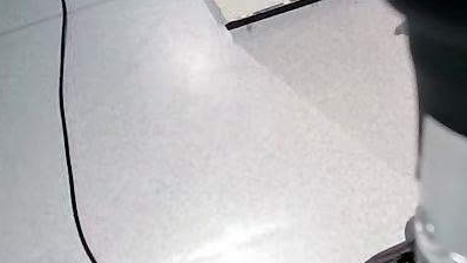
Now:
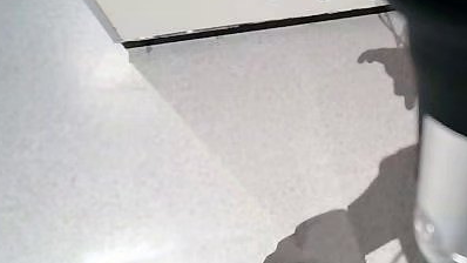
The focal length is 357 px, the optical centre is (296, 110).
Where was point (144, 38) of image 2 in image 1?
[245, 16]
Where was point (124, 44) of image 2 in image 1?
[227, 25]
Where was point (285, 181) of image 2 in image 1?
[412, 140]
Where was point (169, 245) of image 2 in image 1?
[307, 213]
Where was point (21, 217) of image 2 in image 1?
[168, 198]
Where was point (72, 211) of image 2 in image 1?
[211, 189]
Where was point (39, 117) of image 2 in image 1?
[165, 106]
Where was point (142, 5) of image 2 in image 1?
out of view
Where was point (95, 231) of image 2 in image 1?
[236, 205]
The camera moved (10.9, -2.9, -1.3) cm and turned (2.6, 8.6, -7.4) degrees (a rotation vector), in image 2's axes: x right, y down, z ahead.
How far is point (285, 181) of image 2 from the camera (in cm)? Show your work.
Same point in image 1: (412, 140)
Lens distortion: small
With the camera's turn undone = (412, 140) rotated by (-2.6, -8.6, 7.4) degrees = (350, 166)
Shift in x = 350 - 285 = 65 px
Pixels from centre = 350 - 296 = 54 px
Depth = (focal length × move right - pixels from centre × move ahead) / shift = (357 × 10.9 - 54 × (-1.3)) / 65 = (3891.3 - (-70.2)) / 65 = 3961.5 / 65 = 60.9 cm
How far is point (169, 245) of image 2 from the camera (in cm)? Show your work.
Same point in image 1: (307, 213)
Lens distortion: small
With the camera's turn undone = (307, 213) rotated by (-2.6, -8.6, 7.4) degrees = (238, 229)
Shift in x = 238 - 169 = 69 px
Pixels from centre = 238 - 296 = -58 px
Depth = (focal length × move right - pixels from centre × move ahead) / shift = (357 × 10.9 - (-58) × (-1.3)) / 69 = (3891.3 - 75.4) / 69 = 3815.9 / 69 = 55.3 cm
